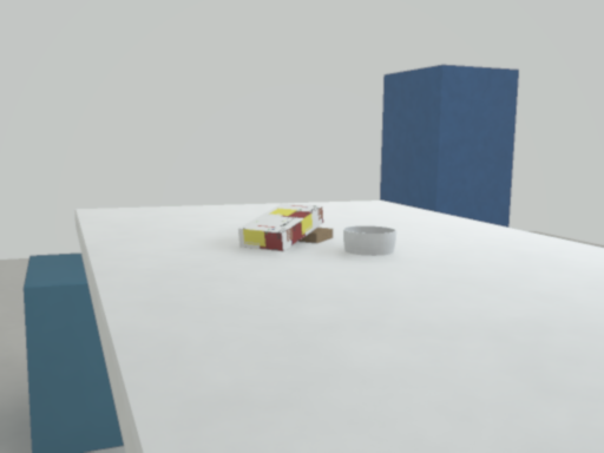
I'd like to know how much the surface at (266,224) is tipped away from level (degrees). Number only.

11

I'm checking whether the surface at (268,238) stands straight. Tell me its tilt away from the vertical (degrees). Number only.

11

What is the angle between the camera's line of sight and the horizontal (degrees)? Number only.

8

